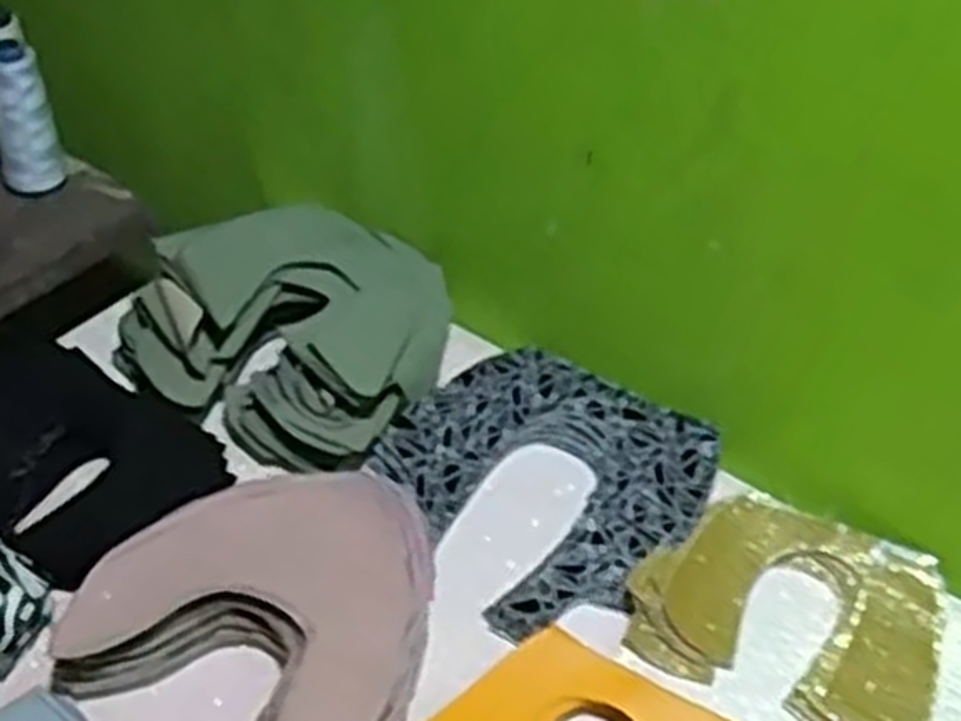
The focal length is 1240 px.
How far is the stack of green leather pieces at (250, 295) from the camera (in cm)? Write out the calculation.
Opposite edges: (119, 333), (449, 333)
Real span ≈ 20.8 cm
Span in pixels = 449 - 119 = 330 px
Distance from the camera = focal length · real span / span in pixels = 1240 · 20.8 / 330 = 78.2 cm
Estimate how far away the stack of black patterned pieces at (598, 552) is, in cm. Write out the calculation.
Opposite edges: (485, 618), (719, 437)
Real span ≈ 17.8 cm
Span in pixels = √((719 - 485)² + (618 - 437)²) = 296 px
Distance from the camera = focal length · real span / span in pixels = 1240 · 17.8 / 296 = 74.6 cm
